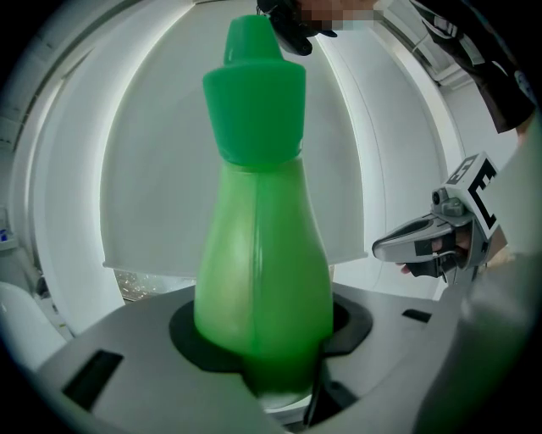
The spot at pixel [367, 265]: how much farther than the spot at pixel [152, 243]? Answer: 10.5 cm
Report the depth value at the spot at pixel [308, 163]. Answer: 29.1 cm
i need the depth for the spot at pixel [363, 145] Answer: 29.4 cm
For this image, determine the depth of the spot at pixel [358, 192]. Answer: 31.7 cm
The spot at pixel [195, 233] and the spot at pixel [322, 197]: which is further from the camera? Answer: the spot at pixel [322, 197]
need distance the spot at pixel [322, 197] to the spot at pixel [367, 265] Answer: 27.1 cm
